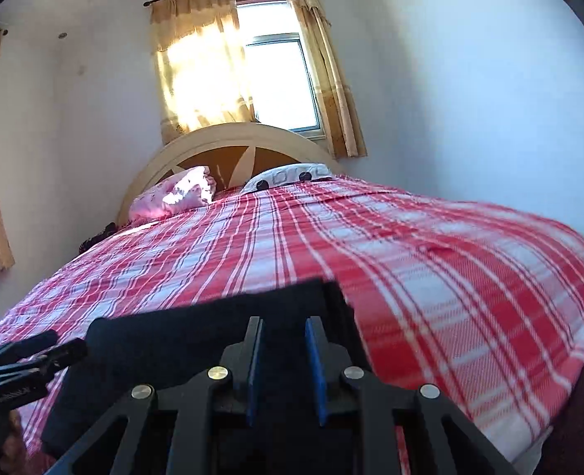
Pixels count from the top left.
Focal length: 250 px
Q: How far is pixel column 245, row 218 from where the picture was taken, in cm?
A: 86 centimeters
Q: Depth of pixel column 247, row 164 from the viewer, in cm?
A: 189 centimeters
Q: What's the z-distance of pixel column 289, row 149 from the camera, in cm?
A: 189 centimeters
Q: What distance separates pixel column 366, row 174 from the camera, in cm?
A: 204 centimeters
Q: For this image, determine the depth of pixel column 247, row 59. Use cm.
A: 171 centimeters
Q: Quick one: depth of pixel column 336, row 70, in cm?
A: 170 centimeters
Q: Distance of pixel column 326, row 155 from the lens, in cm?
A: 192 centimeters
